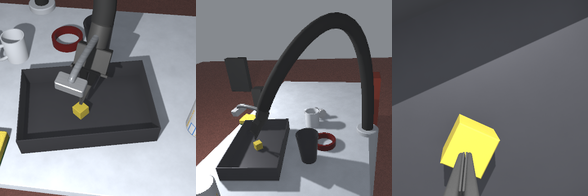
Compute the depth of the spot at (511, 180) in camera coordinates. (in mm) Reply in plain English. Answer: Around 176 mm.
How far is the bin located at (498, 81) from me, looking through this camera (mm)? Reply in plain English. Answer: 164 mm from the camera.
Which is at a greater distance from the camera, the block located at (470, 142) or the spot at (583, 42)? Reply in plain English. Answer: The spot at (583, 42).
